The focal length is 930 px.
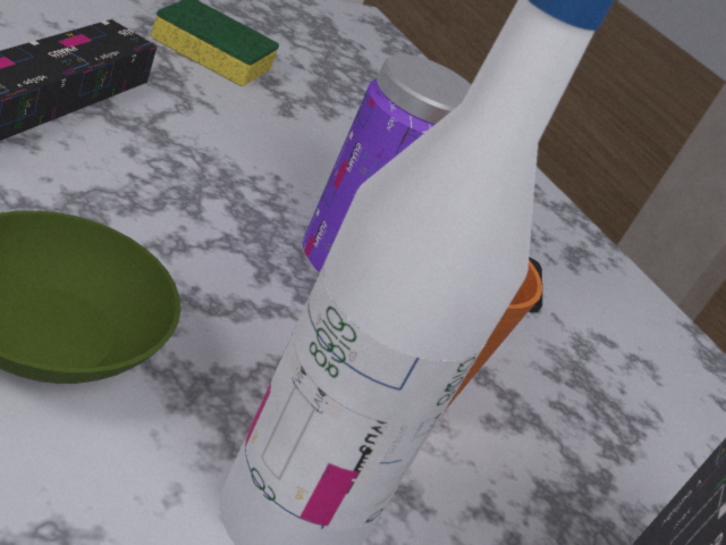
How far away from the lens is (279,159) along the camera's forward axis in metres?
0.756

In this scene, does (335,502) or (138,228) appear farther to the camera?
(138,228)

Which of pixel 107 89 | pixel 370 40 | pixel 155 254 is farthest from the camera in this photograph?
pixel 370 40

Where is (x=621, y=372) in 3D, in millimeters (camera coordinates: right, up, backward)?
(195, -76, -700)

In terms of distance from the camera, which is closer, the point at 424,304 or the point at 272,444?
the point at 424,304

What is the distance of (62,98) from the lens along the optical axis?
0.669 metres

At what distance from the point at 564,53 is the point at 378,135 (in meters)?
0.275

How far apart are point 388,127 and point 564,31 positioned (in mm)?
272

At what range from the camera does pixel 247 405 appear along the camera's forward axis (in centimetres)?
52.3

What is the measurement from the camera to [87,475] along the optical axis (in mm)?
446

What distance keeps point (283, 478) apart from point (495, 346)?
0.571 ft

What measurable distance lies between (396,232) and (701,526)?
17.1 centimetres

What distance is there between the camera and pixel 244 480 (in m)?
0.435

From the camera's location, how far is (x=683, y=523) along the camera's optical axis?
39.9 cm

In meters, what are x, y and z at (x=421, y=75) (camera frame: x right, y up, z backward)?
(0.037, 0.126, -0.591)

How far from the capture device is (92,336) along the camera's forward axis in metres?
0.513

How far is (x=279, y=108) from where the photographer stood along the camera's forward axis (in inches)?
32.62
